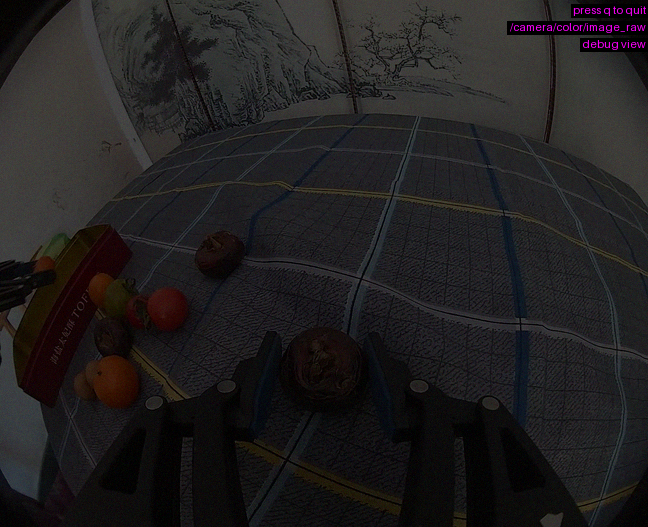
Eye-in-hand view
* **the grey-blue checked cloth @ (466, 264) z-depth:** 150 mm
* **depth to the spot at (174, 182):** 379 mm
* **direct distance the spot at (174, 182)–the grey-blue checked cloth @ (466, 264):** 466 mm
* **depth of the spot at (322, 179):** 255 mm
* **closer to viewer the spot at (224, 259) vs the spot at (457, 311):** the spot at (457, 311)
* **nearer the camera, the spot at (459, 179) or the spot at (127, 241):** the spot at (459, 179)
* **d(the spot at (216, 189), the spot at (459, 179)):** 297 mm
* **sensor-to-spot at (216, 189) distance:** 299 mm
